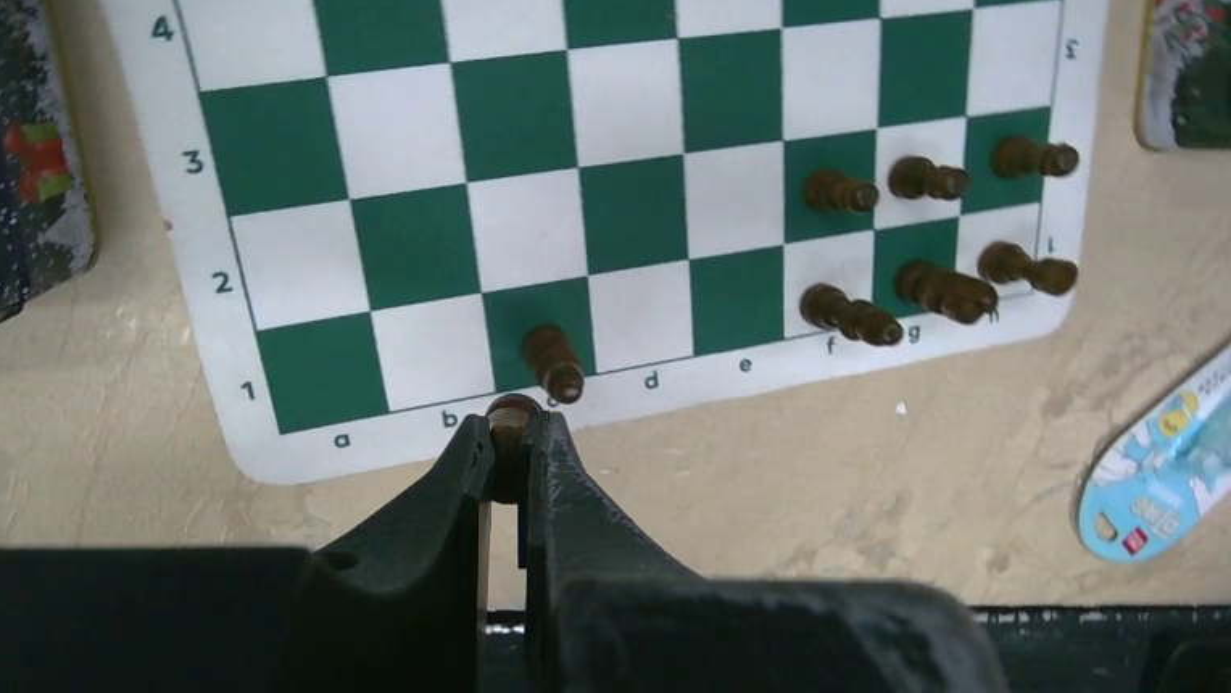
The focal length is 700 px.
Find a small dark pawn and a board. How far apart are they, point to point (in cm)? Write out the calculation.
Small dark pawn: at (920, 178), depth ≈ 24.3 cm
Board: at (493, 121), depth ≈ 22.0 cm
Gap in the image plane ≈ 14.9 cm
Depth gap = 24.3 − 22.0 = 2.3 cm
Straight-line distance = √(gap in the image plane² + depth gap²) = √(14.9² + 2.3²) = 15.1 cm
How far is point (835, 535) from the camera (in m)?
0.298
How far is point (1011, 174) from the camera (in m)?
0.259
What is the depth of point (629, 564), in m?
0.077
